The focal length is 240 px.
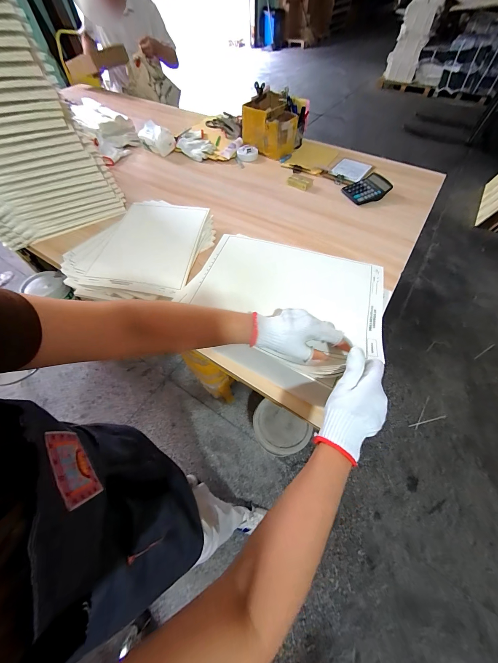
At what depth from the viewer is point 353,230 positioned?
2.682ft

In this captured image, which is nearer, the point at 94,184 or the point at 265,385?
the point at 265,385

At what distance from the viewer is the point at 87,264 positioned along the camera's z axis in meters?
0.659

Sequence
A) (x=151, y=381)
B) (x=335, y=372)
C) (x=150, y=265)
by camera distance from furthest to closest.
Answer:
(x=151, y=381)
(x=150, y=265)
(x=335, y=372)

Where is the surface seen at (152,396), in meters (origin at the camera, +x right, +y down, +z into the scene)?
(-0.540, 0.368, 1.370)

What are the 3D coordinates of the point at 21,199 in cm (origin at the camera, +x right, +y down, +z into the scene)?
(-65.8, -38.3, 70.6)

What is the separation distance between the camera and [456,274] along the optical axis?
1766 millimetres

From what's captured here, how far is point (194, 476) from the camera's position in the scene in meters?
1.143

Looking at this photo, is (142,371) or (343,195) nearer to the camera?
(343,195)

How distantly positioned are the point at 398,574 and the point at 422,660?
0.209 m

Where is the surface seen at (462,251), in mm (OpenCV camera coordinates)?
(1687, -633, 1926)

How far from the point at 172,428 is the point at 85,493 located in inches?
42.57

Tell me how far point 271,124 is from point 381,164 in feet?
1.605

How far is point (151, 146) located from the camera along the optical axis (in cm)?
110.2

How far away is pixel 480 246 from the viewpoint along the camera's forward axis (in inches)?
76.21

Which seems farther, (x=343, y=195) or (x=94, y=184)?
(x=343, y=195)

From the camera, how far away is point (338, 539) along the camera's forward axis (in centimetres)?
100.6

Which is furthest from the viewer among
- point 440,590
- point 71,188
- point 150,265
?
point 440,590

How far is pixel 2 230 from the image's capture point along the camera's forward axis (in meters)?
0.729

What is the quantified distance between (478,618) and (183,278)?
5.038ft

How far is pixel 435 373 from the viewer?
136.7 cm

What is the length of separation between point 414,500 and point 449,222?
2200 mm

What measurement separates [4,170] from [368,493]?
66.64 inches
